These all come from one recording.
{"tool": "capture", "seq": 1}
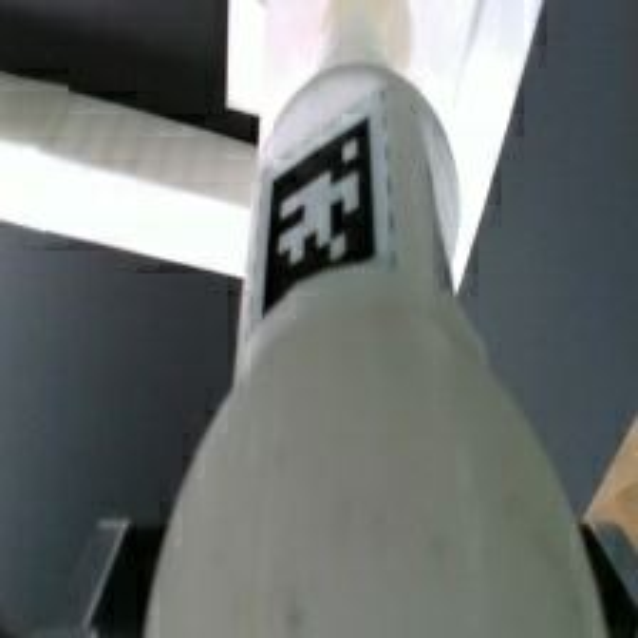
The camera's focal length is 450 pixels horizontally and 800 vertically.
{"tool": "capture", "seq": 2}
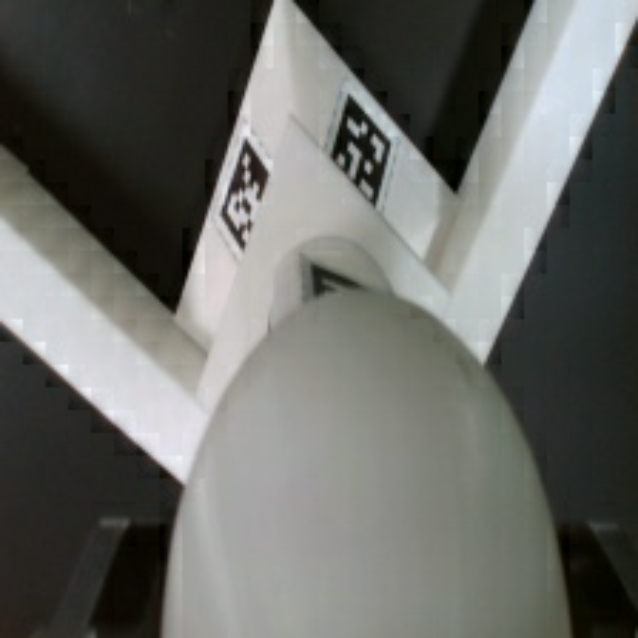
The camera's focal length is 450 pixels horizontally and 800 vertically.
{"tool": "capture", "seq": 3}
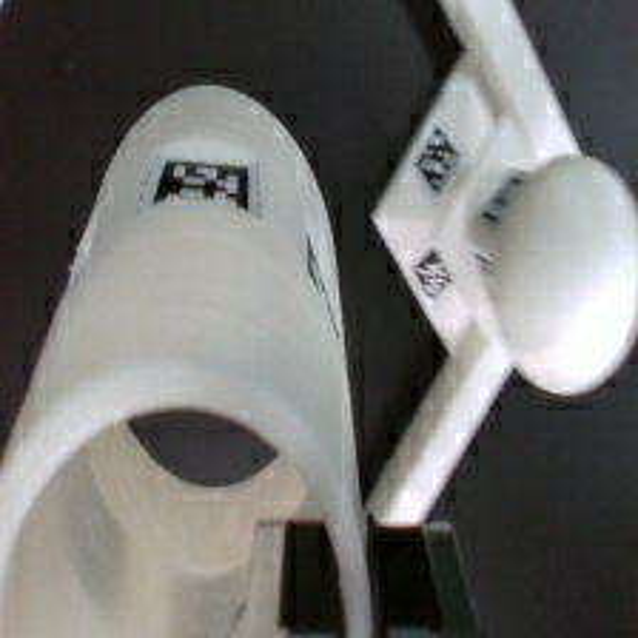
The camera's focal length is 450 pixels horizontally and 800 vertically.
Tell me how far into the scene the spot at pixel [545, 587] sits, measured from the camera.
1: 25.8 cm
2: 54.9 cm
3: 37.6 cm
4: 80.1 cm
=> 3: 37.6 cm
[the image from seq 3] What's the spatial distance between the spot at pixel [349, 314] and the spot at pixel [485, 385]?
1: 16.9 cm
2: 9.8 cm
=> 2: 9.8 cm
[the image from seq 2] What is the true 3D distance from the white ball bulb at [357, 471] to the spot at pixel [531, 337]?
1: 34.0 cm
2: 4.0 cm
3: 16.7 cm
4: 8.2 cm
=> 3: 16.7 cm
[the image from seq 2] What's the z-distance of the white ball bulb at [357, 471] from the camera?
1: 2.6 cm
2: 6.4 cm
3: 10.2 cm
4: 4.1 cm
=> 2: 6.4 cm
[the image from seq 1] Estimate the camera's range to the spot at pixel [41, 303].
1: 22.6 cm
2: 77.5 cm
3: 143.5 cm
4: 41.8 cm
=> 1: 22.6 cm
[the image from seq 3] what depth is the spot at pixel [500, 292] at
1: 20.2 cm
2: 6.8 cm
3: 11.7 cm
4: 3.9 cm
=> 1: 20.2 cm
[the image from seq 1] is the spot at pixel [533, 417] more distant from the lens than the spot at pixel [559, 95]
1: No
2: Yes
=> 2: Yes
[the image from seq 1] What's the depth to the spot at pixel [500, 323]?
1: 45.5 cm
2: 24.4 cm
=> 2: 24.4 cm
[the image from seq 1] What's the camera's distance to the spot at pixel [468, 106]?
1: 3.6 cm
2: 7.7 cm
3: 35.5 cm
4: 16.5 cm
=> 4: 16.5 cm
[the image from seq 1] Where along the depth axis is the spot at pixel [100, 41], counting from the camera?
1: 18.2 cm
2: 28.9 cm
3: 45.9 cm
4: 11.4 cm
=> 1: 18.2 cm
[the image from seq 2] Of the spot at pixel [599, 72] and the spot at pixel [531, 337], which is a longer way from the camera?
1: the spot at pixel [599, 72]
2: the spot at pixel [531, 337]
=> 2: the spot at pixel [531, 337]
